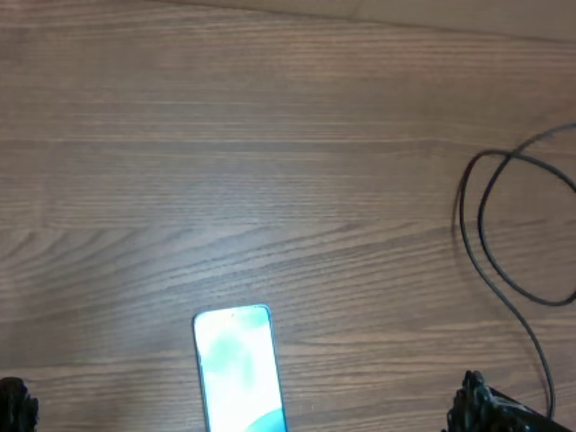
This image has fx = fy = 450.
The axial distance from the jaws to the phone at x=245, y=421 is 9.0 in.
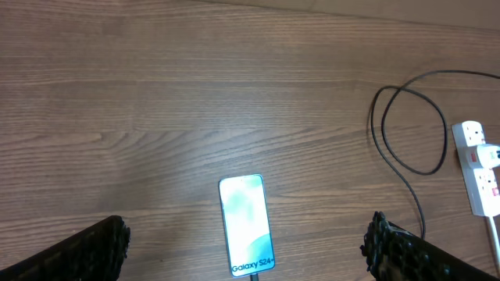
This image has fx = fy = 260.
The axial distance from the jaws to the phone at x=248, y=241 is 9.0 in.
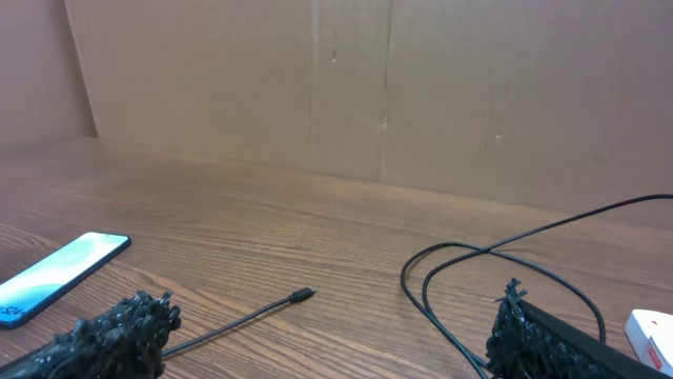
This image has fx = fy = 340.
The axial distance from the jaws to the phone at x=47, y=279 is 9.2 in.
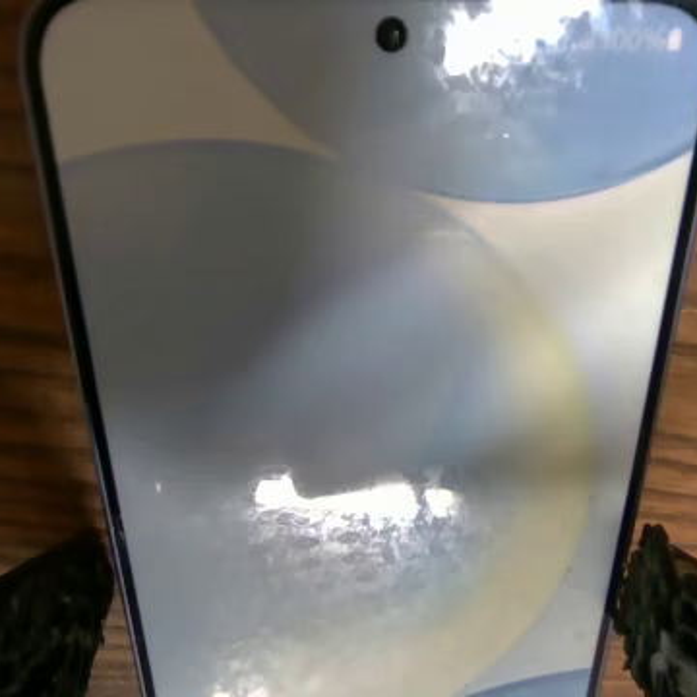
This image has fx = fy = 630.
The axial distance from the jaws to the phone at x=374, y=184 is 0.2 in.
